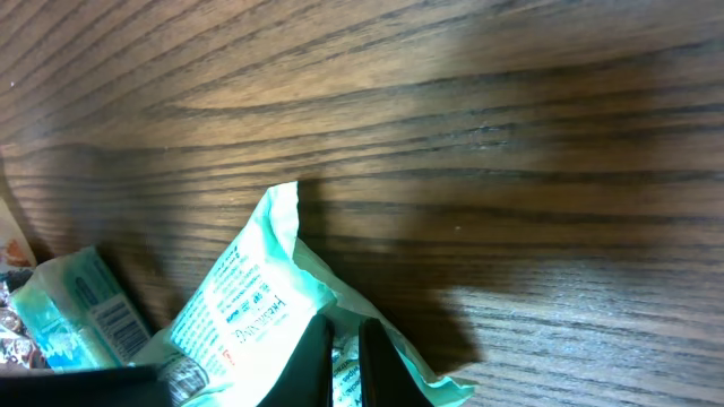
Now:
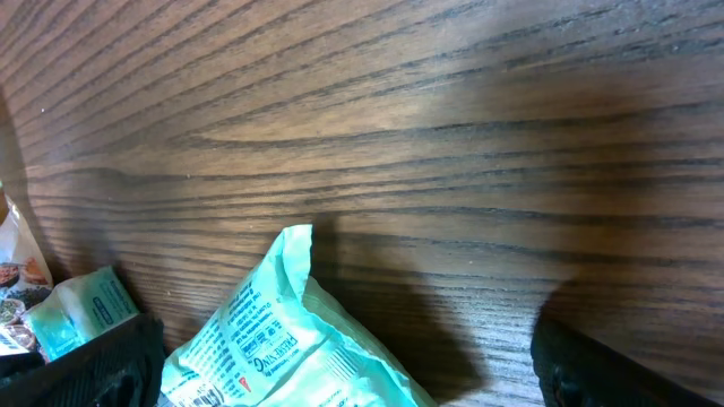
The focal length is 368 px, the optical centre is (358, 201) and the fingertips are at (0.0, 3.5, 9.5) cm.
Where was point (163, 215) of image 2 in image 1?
[143, 191]
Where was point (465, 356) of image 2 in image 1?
[455, 326]
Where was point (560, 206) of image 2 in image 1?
[550, 163]
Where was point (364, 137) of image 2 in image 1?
[344, 97]
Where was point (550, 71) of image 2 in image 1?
[540, 14]
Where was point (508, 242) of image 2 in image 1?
[496, 205]
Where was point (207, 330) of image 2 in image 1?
[191, 304]
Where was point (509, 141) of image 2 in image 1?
[496, 95]
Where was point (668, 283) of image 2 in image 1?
[663, 242]
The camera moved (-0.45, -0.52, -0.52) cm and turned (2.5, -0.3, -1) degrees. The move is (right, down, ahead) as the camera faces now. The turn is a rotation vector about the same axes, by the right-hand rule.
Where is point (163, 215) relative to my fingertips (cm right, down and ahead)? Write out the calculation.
In image 1: (143, 191)
Lens distortion: small
Without the rotation = (143, 191) rotated by (-2.5, 0.3, 1) degrees = (146, 203)
Disparity in x = 146 - 163 = -17 px
Pixels from centre = 146 - 358 = -212 px
Depth = (focal length × move right - pixels from centre × move ahead) / disparity = (368 × (-0.45) - (-212) × (-0.52)) / (-17) = (-165.6 - 110.24) / (-17) = -275.84 / (-17) = 16.2 cm
Right of the camera = (x - centre x) × depth / focal length = (163 - 358) × 16.2 / 368 = -8.6 cm
Down from the camera = (y - centre y) × depth / focal length = (215 - 201) × 16.2 / 368 = 0.6 cm
Offset = (right, down, depth) - fingertips = (-8.6, 0.6, 16.2) - (0.0, 3.5, 9.5) = (-8.6, -2.9, 6.7) cm
If I closed now, would that point be between the fingertips? no
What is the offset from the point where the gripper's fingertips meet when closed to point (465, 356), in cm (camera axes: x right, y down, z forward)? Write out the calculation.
In image 1: (455, 326)
Lens distortion: small
Without the rotation = (455, 326) rotated by (-2.5, 0.3, 1) degrees = (456, 346)
Disparity in y = 346 - 356 = -10 px
Pixels from centre = 346 - 201 = 145 px
Depth = (focal length × move down - pixels from centre × move ahead) / disparity = (368 × (-0.52) - 145 × (-0.52)) / (-10) = (-191.36 - (-75.4)) / (-10) = -115.96 / (-10) = 11.6 cm
Right of the camera = (x - centre x) × depth / focal length = (465 - 358) × 11.6 / 368 = 3.4 cm
Down from the camera = (y - centre y) × depth / focal length = (356 - 201) × 11.6 / 368 = 4.9 cm
Offset = (right, down, depth) - fingertips = (3.4, 4.9, 11.6) - (0.0, 3.5, 9.5) = (3.4, 1.4, 2.1) cm
If I closed now, would that point be between the fingertips? no
